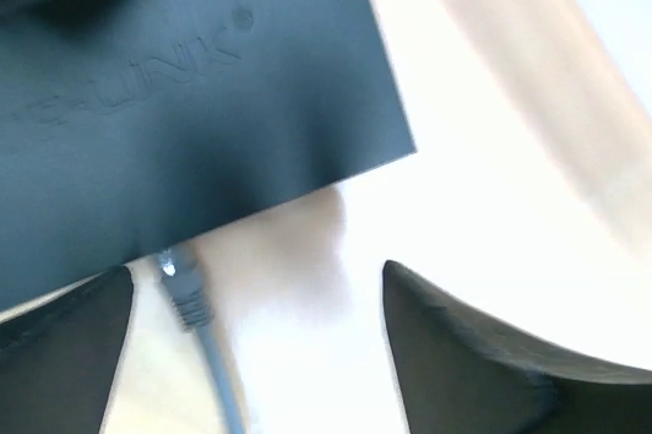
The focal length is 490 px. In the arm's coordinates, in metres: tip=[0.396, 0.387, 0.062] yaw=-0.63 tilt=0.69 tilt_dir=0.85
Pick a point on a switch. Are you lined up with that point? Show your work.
Switch: pixel (148, 74)
Going straight down, the gripper lands at: (253, 248)
Gap right in the picture ≈ -0.029 m
Gap up in the picture ≈ 0.060 m
Picture right, in the arm's axes = (cos(yaw), sin(yaw)) = (cos(-0.63), sin(-0.63)) = (0.808, -0.589)
Picture up, in the arm's axes = (-sin(yaw), cos(yaw)) = (0.589, 0.808)
Move = gap right × picture right + gap up × picture up = -0.029 × (0.808, -0.589) + 0.060 × (0.589, 0.808) = (0.012, 0.066) m
Goal = tip + move = (0.396, 0.387) + (0.012, 0.066) = (0.408, 0.453) m
Distance to move = √(0.012² + 0.066²) = 0.067 m
Lined up (within 0.02 m)? 0.067 ≥ 0.02, so no
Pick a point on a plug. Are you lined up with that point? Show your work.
Plug: pixel (177, 278)
Going straight down, the gripper lands at: (253, 248)
Gap right in the picture ≈ -0.028 m
Gap up in the picture ≈ -0.009 m
Picture right, in the arm's axes = (cos(yaw), sin(yaw)) = (cos(-0.63), sin(-0.63)) = (0.808, -0.589)
Picture up, in the arm's axes = (-sin(yaw), cos(yaw)) = (0.589, 0.808)
Move = gap right × picture right + gap up × picture up = -0.028 × (0.808, -0.589) + (-0.009) × (0.589, 0.808) = (-0.028, 0.009) m
Goal = tip + move = (0.396, 0.387) + (-0.028, 0.009) = (0.368, 0.396) m
Distance to move = √((-0.028)² + 0.009²) = 0.029 m
Lined up (within 0.02 m)? 0.029 ≥ 0.02, so no
